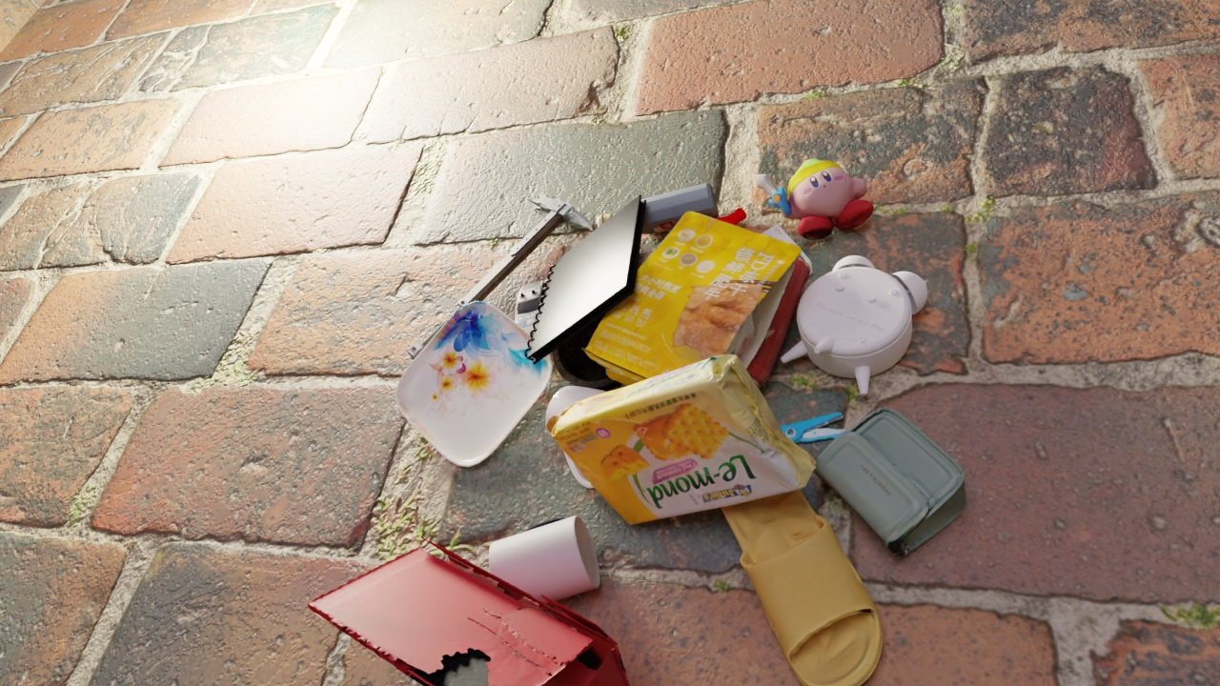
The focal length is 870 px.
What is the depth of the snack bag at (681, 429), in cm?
88.7
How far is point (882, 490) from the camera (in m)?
0.843
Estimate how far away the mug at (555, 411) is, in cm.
102.0
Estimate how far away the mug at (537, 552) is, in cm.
94.6
